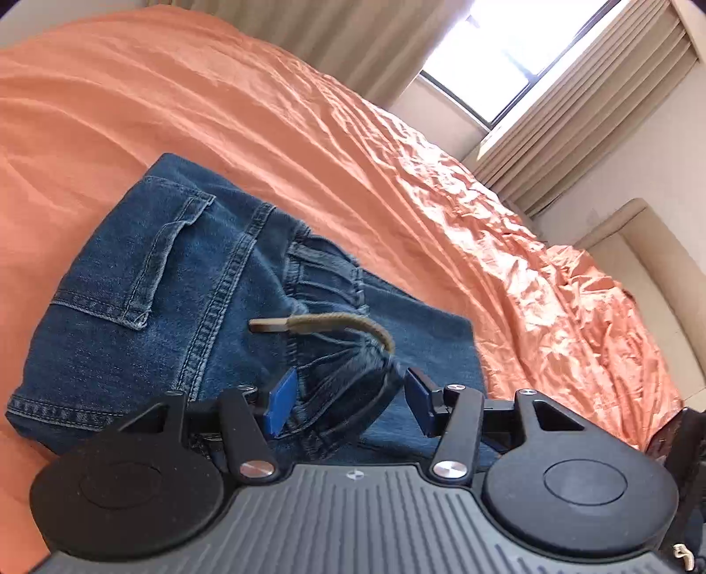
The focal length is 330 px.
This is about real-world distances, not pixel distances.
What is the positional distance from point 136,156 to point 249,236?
18.3 centimetres

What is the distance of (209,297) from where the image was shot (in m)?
0.188

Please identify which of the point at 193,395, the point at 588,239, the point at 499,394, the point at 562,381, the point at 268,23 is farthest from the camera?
the point at 588,239

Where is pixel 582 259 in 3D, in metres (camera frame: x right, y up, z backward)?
(0.964, 0.150, -1.130)

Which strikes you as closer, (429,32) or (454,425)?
(454,425)

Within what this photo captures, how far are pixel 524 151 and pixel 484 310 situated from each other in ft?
4.998

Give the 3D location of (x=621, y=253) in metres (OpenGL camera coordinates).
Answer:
(1.342, 0.207, -1.218)

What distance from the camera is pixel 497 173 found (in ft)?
5.419

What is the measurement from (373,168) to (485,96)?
4.976 ft

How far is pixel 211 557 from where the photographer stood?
36 millimetres

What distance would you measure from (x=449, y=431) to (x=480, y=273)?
0.550 metres

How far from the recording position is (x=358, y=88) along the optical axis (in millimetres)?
1345

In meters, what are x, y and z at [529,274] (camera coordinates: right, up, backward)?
(0.486, 0.056, -0.812)

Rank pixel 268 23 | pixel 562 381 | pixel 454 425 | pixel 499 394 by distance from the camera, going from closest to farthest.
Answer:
pixel 454 425, pixel 499 394, pixel 562 381, pixel 268 23

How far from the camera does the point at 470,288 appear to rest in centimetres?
53.6

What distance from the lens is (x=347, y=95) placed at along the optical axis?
81.6cm

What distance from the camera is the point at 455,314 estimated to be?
421 millimetres

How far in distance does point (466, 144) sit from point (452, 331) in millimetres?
1618

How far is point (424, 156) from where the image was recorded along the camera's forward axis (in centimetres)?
83.1

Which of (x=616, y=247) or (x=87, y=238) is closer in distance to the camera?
(x=87, y=238)

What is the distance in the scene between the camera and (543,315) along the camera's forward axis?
0.704 metres

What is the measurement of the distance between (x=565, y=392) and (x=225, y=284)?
658 mm

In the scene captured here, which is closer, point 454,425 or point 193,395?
point 454,425
